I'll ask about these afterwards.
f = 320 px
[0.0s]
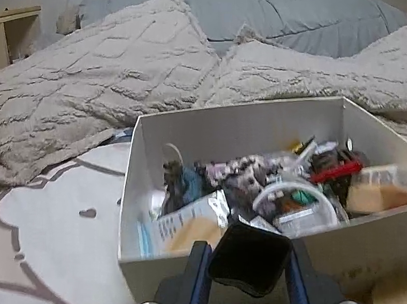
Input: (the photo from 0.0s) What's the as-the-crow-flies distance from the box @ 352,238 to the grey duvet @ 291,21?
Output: Best guess: 885 millimetres.
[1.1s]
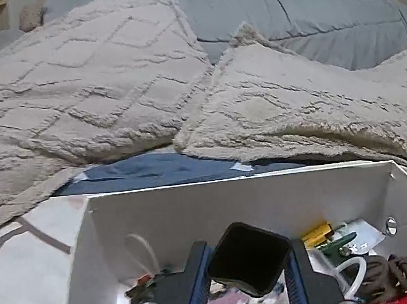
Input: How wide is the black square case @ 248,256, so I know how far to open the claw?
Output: About 26 millimetres.
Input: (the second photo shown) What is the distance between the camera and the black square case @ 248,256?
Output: It's 116 millimetres away.
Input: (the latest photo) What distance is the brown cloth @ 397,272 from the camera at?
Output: The camera is 233 millimetres from the brown cloth @ 397,272.
